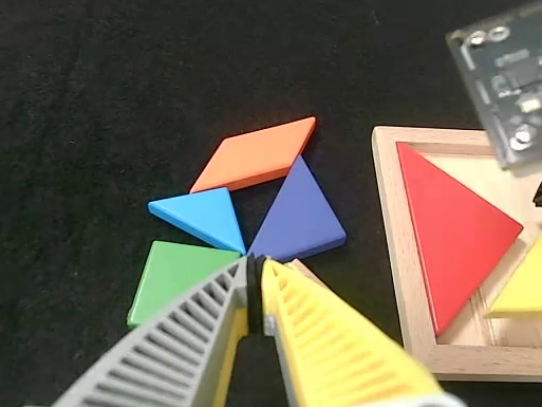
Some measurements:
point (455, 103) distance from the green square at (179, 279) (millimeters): 171
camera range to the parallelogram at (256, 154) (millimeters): 213
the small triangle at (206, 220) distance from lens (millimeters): 191
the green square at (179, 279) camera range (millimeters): 176
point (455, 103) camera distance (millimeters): 251
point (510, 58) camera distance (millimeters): 95
